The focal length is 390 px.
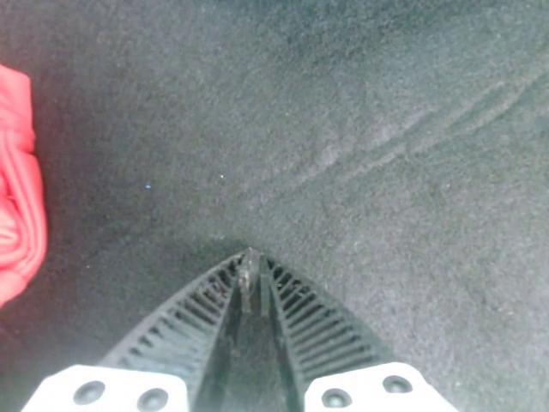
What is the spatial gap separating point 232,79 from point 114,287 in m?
0.09

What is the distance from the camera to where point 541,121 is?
0.426 feet

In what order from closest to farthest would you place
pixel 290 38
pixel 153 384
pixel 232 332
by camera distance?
pixel 153 384, pixel 232 332, pixel 290 38

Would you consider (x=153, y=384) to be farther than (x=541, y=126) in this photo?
No

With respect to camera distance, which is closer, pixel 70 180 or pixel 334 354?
pixel 334 354

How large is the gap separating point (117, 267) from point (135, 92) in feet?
0.22

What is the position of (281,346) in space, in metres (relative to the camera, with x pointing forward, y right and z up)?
(0.096, 0.003, -0.036)

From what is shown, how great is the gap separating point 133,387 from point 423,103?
0.12 metres

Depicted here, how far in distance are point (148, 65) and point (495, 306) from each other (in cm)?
15.0

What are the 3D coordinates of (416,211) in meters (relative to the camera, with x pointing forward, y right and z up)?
(0.133, 0.050, -0.004)

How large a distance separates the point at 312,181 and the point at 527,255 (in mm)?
73

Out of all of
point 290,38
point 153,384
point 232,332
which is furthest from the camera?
point 290,38

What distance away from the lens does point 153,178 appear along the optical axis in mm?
147

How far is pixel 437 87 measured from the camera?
0.14m

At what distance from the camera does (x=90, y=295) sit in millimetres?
145

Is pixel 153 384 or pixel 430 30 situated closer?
pixel 153 384

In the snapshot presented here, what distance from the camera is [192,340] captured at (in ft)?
0.29

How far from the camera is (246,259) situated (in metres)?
0.12

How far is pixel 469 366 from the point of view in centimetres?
12.5

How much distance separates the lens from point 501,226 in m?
0.13

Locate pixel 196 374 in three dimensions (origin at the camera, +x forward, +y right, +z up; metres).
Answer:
(0.080, -0.015, -0.036)

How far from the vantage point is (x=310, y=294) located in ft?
0.35
